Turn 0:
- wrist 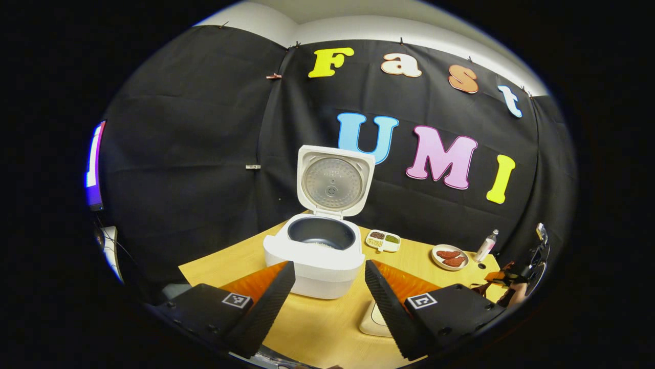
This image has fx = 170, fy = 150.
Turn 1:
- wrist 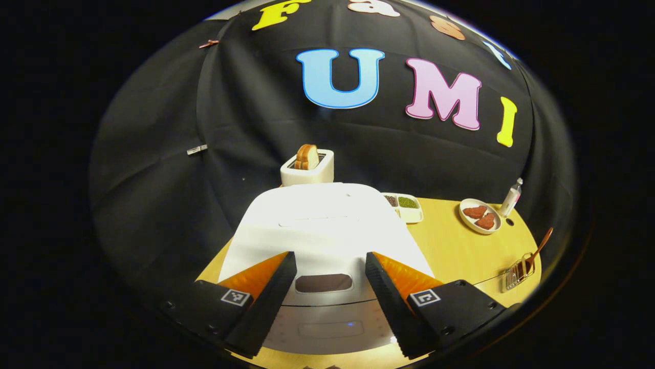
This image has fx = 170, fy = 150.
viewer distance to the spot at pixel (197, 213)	59 cm
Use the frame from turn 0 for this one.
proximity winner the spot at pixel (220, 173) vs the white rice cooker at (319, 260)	the white rice cooker at (319, 260)
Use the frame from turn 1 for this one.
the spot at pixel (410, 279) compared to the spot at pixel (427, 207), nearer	the spot at pixel (410, 279)
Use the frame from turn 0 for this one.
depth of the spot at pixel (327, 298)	32 cm
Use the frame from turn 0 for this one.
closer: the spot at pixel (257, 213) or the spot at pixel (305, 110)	the spot at pixel (305, 110)
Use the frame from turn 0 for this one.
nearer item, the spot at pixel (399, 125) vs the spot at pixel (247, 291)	the spot at pixel (247, 291)
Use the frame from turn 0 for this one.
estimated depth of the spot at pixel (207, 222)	74 cm
